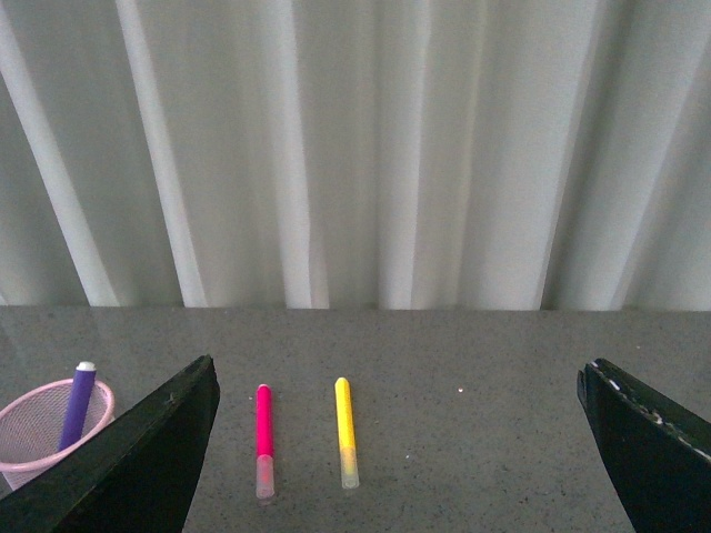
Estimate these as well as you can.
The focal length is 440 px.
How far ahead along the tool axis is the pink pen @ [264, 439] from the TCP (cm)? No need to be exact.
22
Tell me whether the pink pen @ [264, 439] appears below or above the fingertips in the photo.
Below
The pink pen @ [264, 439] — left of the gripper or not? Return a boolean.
True
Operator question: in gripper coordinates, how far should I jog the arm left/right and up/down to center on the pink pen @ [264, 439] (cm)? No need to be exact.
left: 10; down: 29
